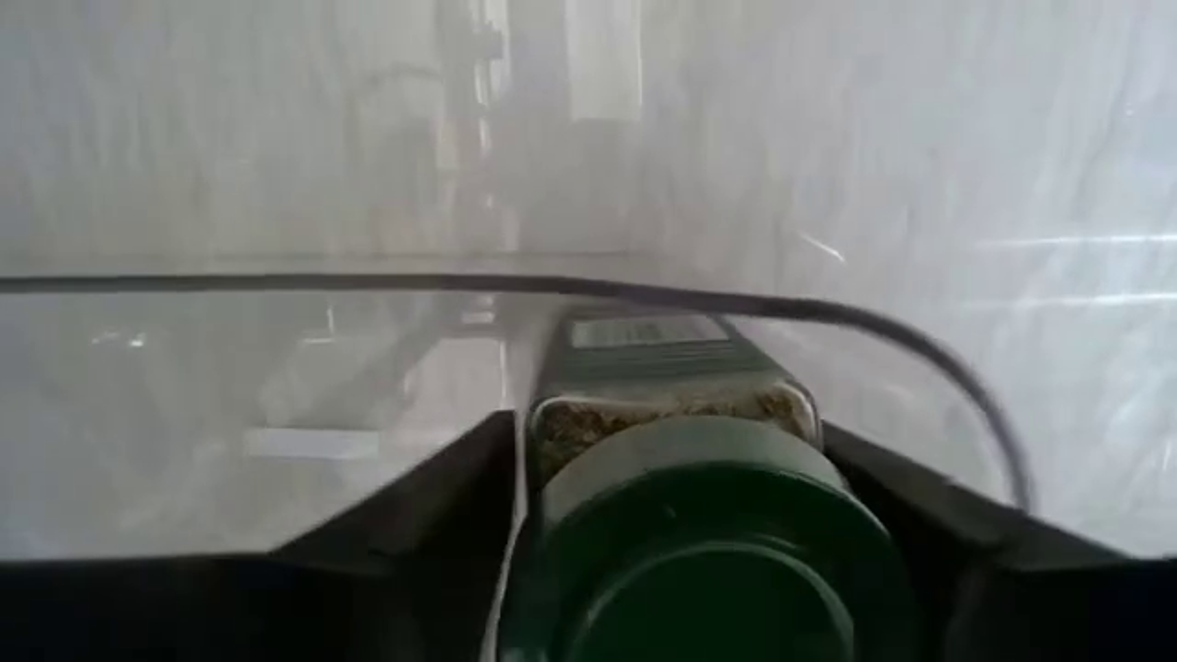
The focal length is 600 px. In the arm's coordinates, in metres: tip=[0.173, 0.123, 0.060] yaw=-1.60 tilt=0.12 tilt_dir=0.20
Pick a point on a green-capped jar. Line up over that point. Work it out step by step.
Green-capped jar: pixel (690, 488)
Going straight down, the gripper lands at: (655, 434)
Gap right in the picture ~ 0.001 m
Gap up in the picture ~ 0.012 m (measured parallel to the ground, though from here the point appears below the landing spot)
Picture right, in the arm's axes = (cos(yaw), sin(yaw)) = (cos(-1.60), sin(-1.60)) = (-0.029, -1.000)
Picture up, in the arm's axes = (-sin(yaw), cos(yaw)) = (1.000, -0.029)
Move = gap right * picture right + gap up * picture up = 0.001 * (-0.029, -1.000) + 0.012 * (1.000, -0.029) = (0.012, -0.001) m
New position = tip + move = (0.173, 0.123) + (0.012, -0.001) = (0.185, 0.122) m
Length of the move = sqrt(0.012**2 + (-0.001)**2) = 0.012 m
Lined up already (within 0.02 m)? 0.012 < 0.02, so yes
